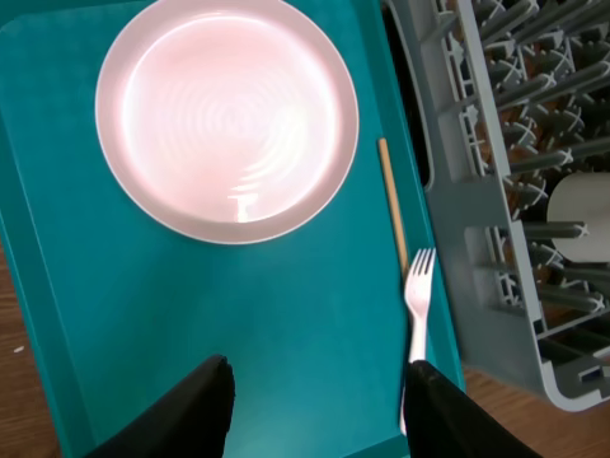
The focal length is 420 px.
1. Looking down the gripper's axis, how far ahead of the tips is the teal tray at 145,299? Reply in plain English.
The approach-axis offset between the TCP and the teal tray is 17.9 cm.
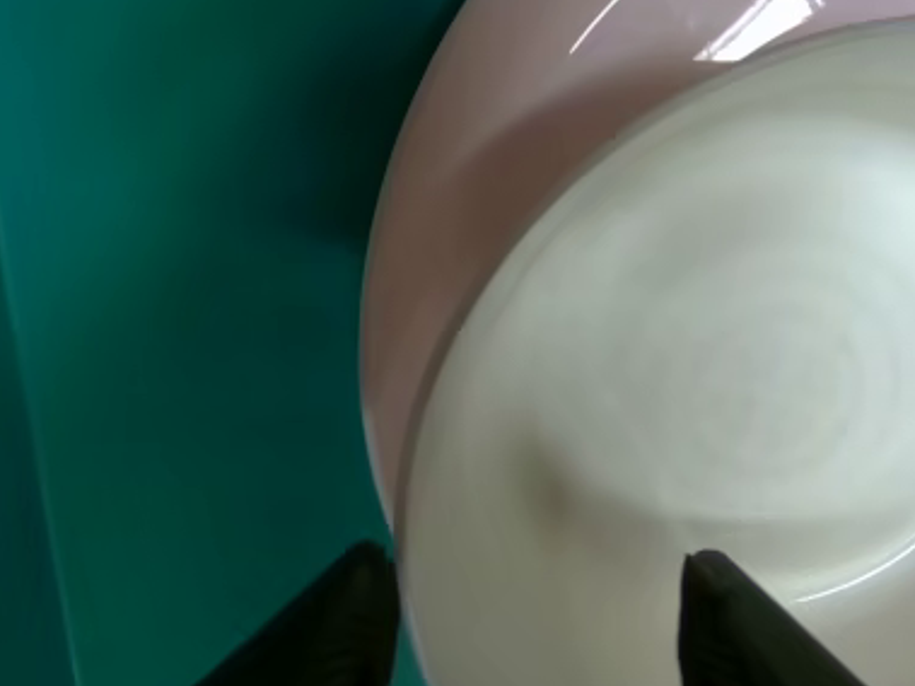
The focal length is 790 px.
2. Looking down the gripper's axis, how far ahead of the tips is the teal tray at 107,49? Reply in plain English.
The approach-axis offset between the TCP and the teal tray at 107,49 is 5.7 cm.
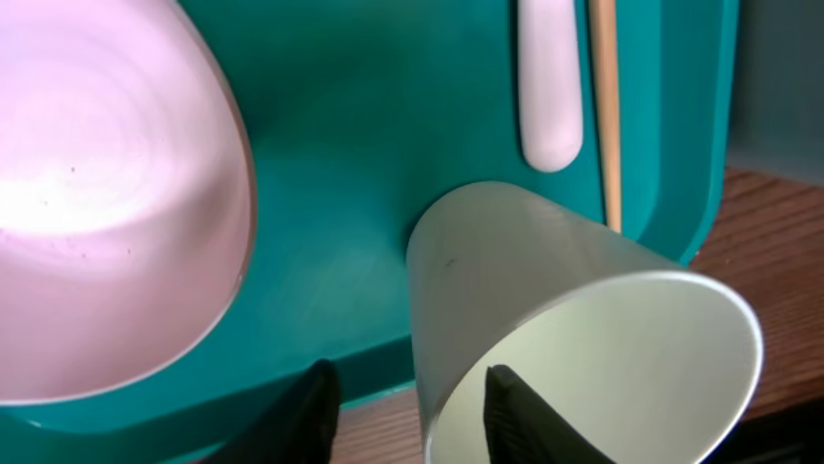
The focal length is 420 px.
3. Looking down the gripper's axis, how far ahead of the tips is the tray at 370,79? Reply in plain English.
The approach-axis offset between the TCP and the tray is 7.2 cm.
